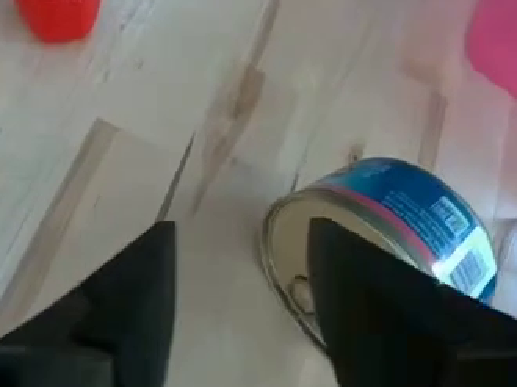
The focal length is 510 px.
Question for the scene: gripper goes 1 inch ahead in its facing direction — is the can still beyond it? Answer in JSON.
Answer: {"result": true}
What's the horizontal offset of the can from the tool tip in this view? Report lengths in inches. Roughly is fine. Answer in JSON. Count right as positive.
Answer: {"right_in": 2}
